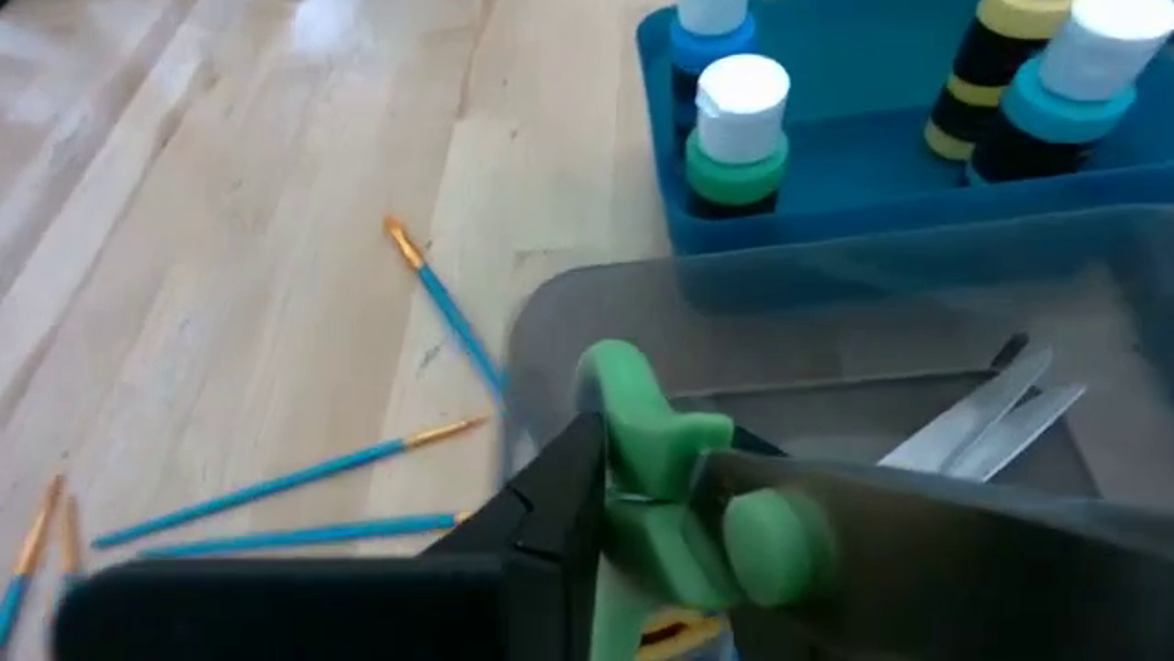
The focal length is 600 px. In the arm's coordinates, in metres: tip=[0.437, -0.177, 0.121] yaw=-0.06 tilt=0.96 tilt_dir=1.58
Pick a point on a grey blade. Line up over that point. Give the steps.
Grey blade: at (930, 448)
Where the gripper would land: (647, 435)
Gap right in the image ≈ 0.098 m
Gap up in the image ≈ 0.037 m, ignoring height (the point only appears below the landing spot because of the viewpoint)
Image right, in the arm's axes = (cos(yaw), sin(yaw)) = (cos(-0.06), sin(-0.06)) = (0.998, -0.060)
Image up, in the arm's axes = (-sin(yaw), cos(yaw)) = (0.060, 0.998)
Move = gap right × image right + gap up × image up = 0.098 × (0.998, -0.060) + 0.037 × (0.060, 0.998) = (0.100, 0.031) m
New position = tip + move = (0.437, -0.177) + (0.100, 0.031) = (0.537, -0.146) m
Distance to move = √(0.100² + 0.031²) = 0.105 m
Lined up already (within 0.02 m)? 0.105 ≥ 0.02, so no
